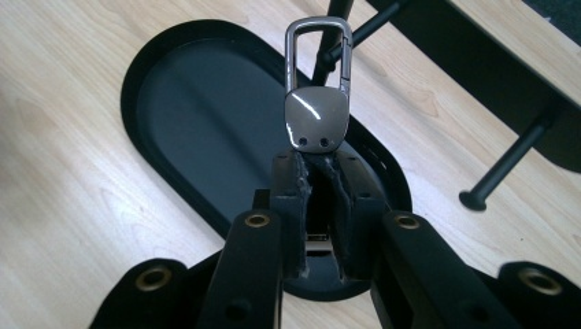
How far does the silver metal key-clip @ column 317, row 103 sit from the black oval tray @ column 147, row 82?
9.9 in
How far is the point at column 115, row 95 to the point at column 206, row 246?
6.9 in
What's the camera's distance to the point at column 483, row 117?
12.2 in
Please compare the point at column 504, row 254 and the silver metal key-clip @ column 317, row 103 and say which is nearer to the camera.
the silver metal key-clip @ column 317, row 103
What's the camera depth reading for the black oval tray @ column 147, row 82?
11.7 in
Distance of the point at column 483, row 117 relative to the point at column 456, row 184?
3.1 in
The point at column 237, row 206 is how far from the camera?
11.0 in
